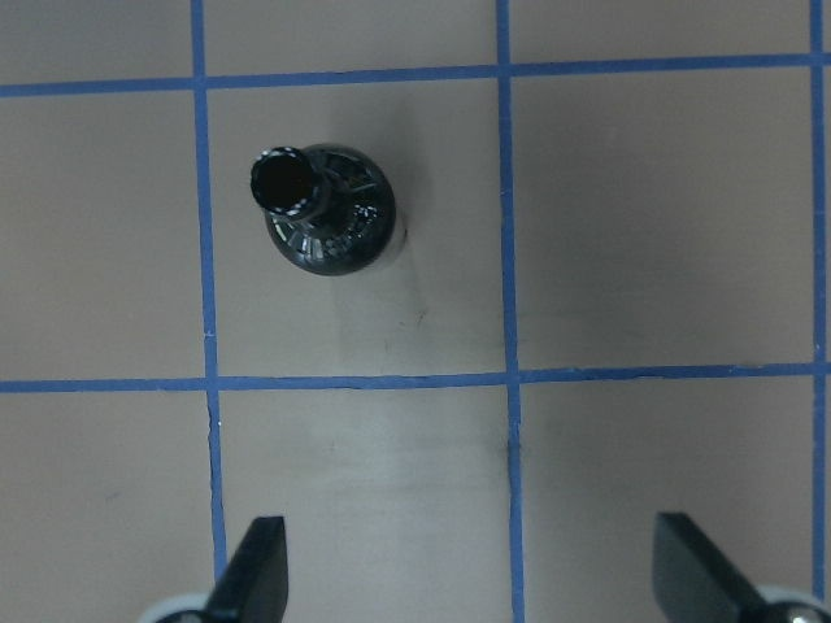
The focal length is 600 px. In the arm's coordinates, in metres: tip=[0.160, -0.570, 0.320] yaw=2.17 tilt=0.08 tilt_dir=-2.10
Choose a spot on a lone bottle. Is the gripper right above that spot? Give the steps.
Lone bottle: at (317, 213)
Spot straight below the gripper: (448, 371)
Gap right in the picture ≈ -0.055 m
Gap up in the picture ≈ 0.095 m
Picture right, in the arm's axes = (cos(yaw), sin(yaw)) = (cos(2.17), sin(2.17)) = (-0.564, 0.826)
Picture up, in the arm's axes = (-sin(yaw), cos(yaw)) = (-0.826, -0.564)
Move = gap right × picture right + gap up × picture up = -0.055 × (-0.564, 0.826) + 0.095 × (-0.826, -0.564) = (-0.047, -0.099) m
Goal = tip + move = (0.160, -0.570) + (-0.047, -0.099) = (0.113, -0.669) m
Length of the move = √((-0.047)² + (-0.099)²) = 0.110 m
Lined up (within 0.02 m)? 0.110 ≥ 0.02, so no
